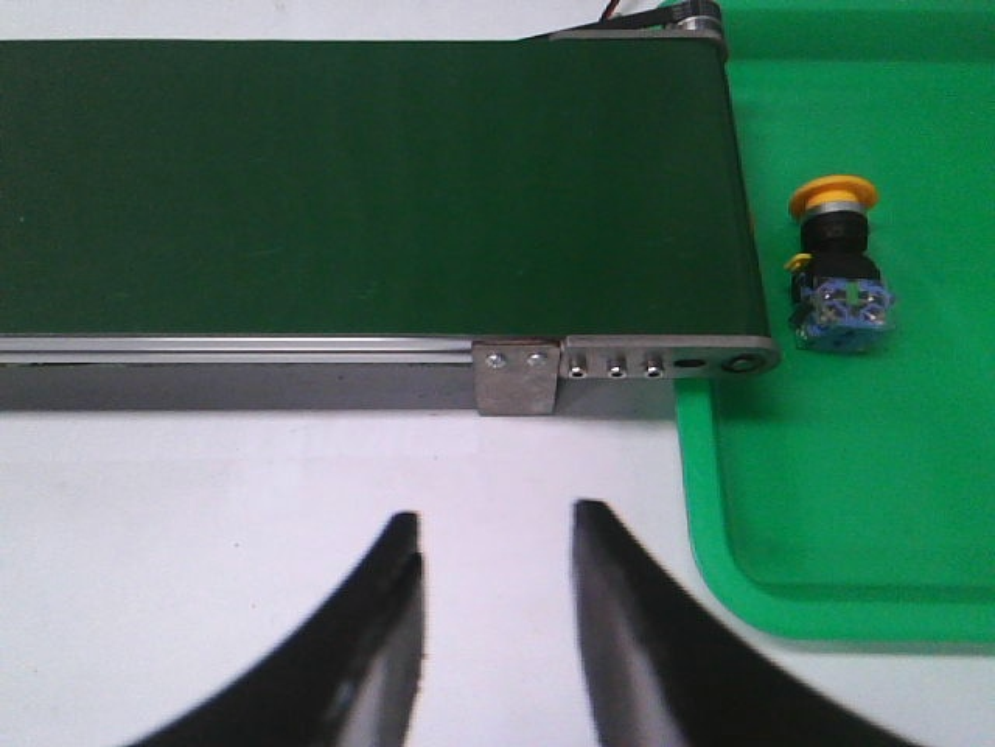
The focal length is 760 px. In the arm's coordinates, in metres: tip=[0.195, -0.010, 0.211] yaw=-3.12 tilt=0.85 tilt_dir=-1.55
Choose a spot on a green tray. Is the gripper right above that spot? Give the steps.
Green tray: at (841, 473)
Spot straight below the gripper: (510, 690)
Offset right in the image ≈ 0.141 m
Offset up in the image ≈ 0.083 m
Image right, in the arm's axes = (cos(yaw), sin(yaw)) = (cos(-3.12), sin(-3.12)) = (-1.000, -0.022)
Image up, in the arm's axes = (-sin(yaw), cos(yaw)) = (0.022, -1.000)
Move = offset right × image right + offset up × image up = 0.141 × (-1.000, -0.022) + 0.083 × (0.022, -1.000) = (-0.139, -0.086) m
Target = tip + move = (0.195, -0.010) + (-0.139, -0.086) = (0.056, -0.096) m
Distance to move = √((-0.139)² + (-0.086)²) = 0.163 m
Lined up (within 0.02 m)? 0.163 ≥ 0.02, so no
